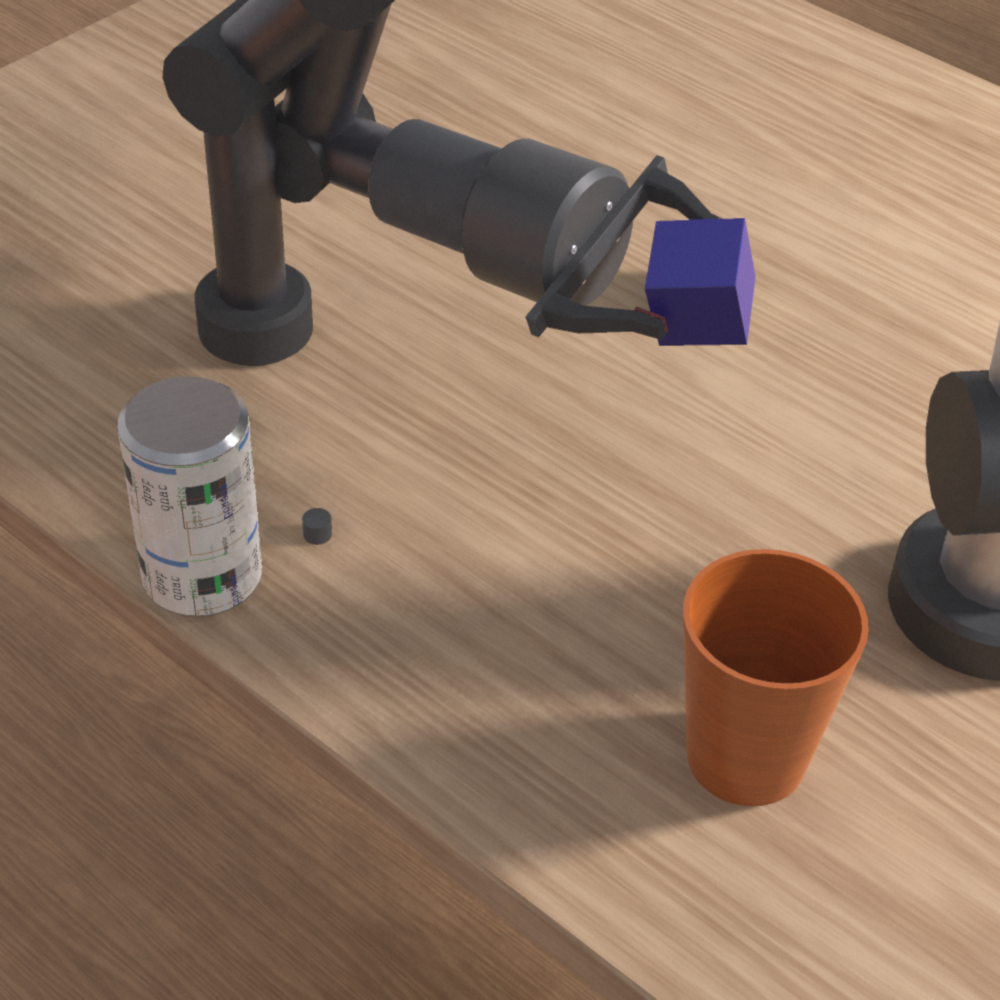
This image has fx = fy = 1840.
[request] What depth would a depth sensor at the camera report for the cube at column 701, row 281?
A) 92.9 cm B) 63.4 cm
[reply] A
[request] Give the depth of the can at column 192, row 494 relative to the camera.
A) 92.9 cm B) 170.2 cm C) 50.7 cm
[reply] A
[request] How far is the spot at column 556, row 219 from the can at column 192, row 494?
A) 15.2 cm B) 23.6 cm
[reply] B
[request] If I'm looking through this camera, how far away is the cap at column 317, row 526?
A) 50.5 cm B) 429.5 cm C) 103.1 cm D) 210.5 cm
[reply] C
[request] Not the pixel distance, the real one: how far is the cap at column 317, row 526 from the cube at column 701, row 281?
A) 26.0 cm B) 14.7 cm C) 46.0 cm D) 81.3 cm
[reply] A
